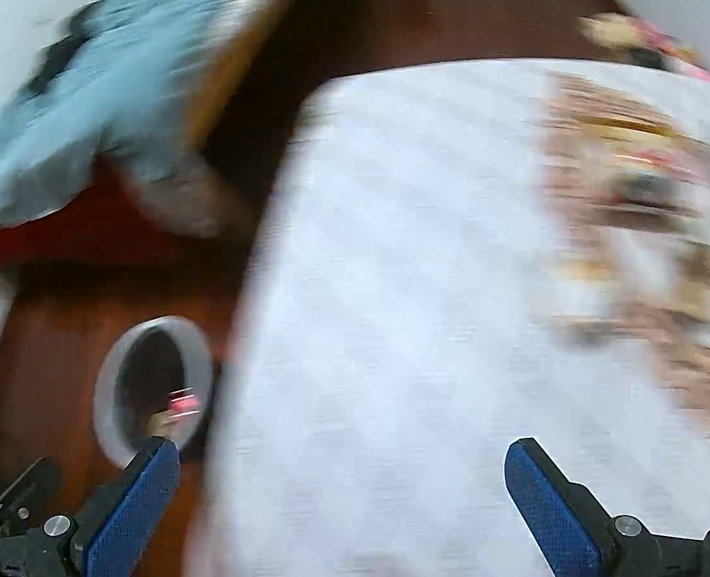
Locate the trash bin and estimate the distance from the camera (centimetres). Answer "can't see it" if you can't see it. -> (156, 386), 67.3 cm
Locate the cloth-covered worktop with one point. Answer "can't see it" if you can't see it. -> (441, 342)
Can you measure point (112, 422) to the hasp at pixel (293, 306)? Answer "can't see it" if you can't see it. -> can't see it
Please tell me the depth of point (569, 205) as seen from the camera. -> ~27.6 cm
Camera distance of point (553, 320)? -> ~24.2 cm
